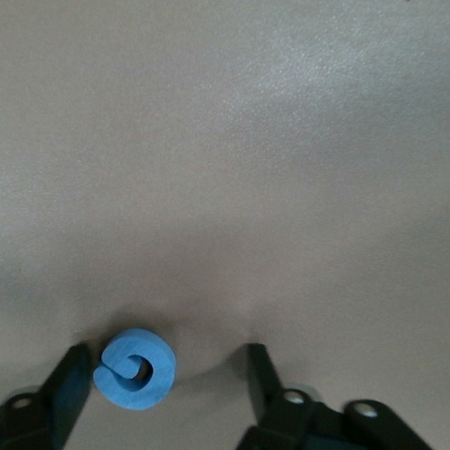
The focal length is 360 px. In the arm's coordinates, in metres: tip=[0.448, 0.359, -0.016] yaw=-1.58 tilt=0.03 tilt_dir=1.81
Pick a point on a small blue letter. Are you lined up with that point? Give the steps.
Small blue letter: pixel (135, 368)
Spot straight below the gripper: (167, 358)
Error right in the picture ≈ -0.012 m
Error up in the picture ≈ 0.004 m
Picture right, in the arm's axes = (cos(yaw), sin(yaw)) = (cos(-1.58), sin(-1.58)) = (-0.009, -1.000)
Picture up, in the arm's axes = (-sin(yaw), cos(yaw)) = (1.000, -0.009)
Move = error right · picture right + error up · picture up = -0.012 · (-0.009, -1.000) + 0.004 · (1.000, -0.009) = (0.004, 0.012) m
Target = tip + move = (0.448, 0.359) + (0.004, 0.012) = (0.452, 0.371) m
Length of the move = √(0.004² + 0.012²) = 0.013 m
Lined up (within 0.02 m)? 0.013 < 0.02, so yes
